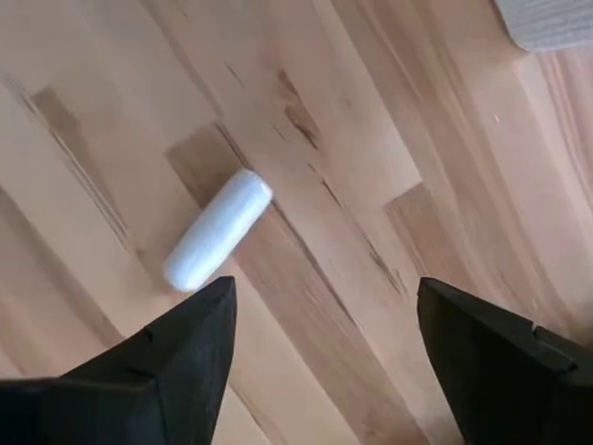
Tell me how wide the white tube is. Tell me briefly. I'd estimate 2.7 centimetres.
Please estimate the real-world length of the white tube, taking its longest visible dimension. Tell me briefly. Roughly 8.1 centimetres.
How far off is the white tube from whoever took this picture? Tell me briefly. 23.0 centimetres, roughly.
